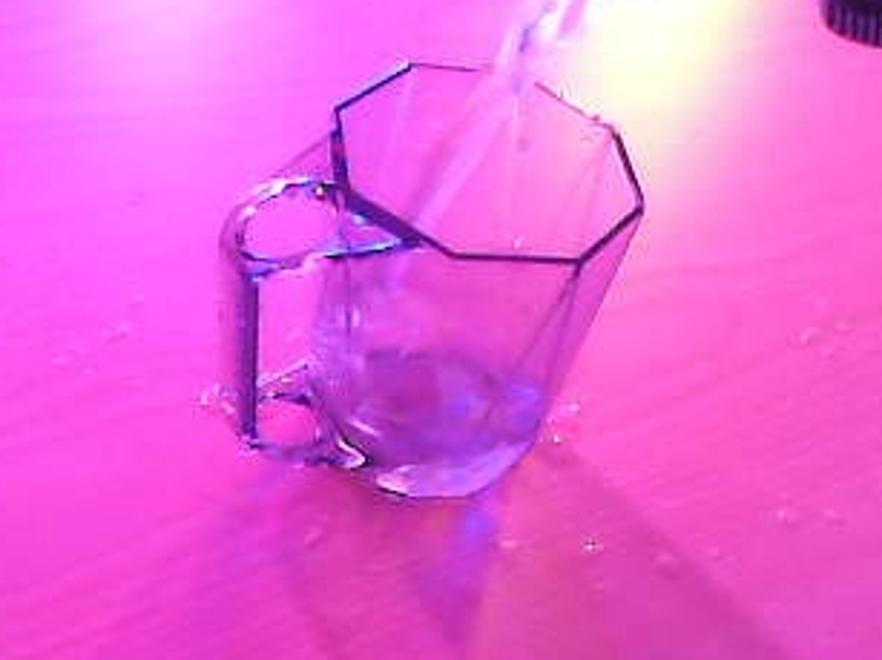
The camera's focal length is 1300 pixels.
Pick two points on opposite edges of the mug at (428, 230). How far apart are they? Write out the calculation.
Actual size ~ 12.0 cm
Edges: (319, 459), (501, 78)
Apparent size = sqrt((501 - 319)**2 + (459 - 78)**2) = 422 px
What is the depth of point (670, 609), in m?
0.37
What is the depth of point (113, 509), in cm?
35.4
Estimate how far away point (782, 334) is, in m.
0.47
